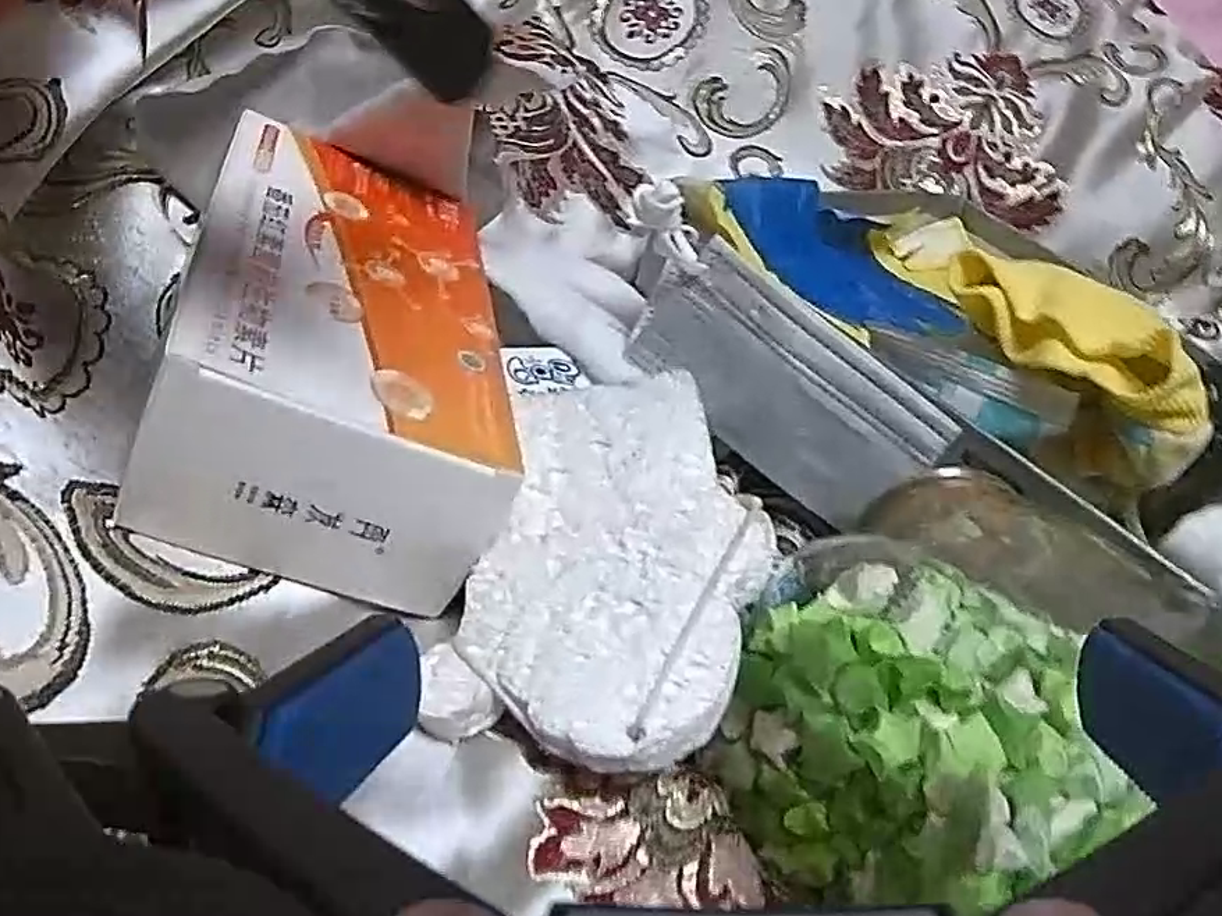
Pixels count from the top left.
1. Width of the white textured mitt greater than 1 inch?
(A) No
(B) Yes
(B)
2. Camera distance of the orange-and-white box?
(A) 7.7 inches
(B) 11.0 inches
(A)
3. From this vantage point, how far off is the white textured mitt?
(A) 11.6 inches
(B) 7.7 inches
(B)
